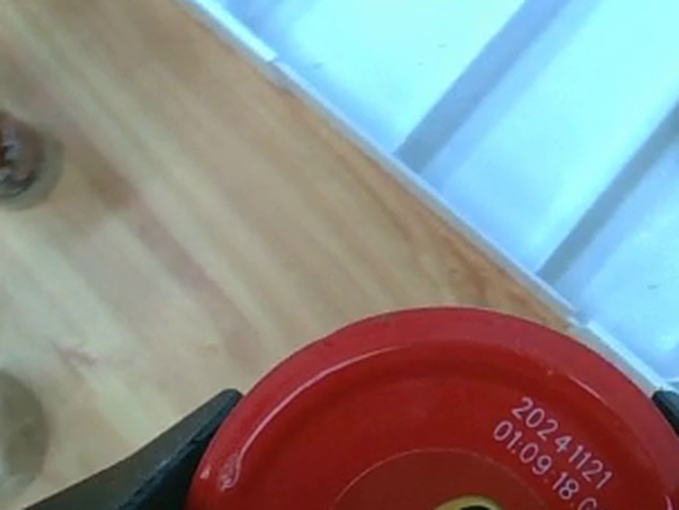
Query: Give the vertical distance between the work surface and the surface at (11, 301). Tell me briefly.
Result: Relative to the work surface, the height of the surface at (11, 301) is 0 inches.
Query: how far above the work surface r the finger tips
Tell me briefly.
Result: The fingertips are 10 inches off the work surface.
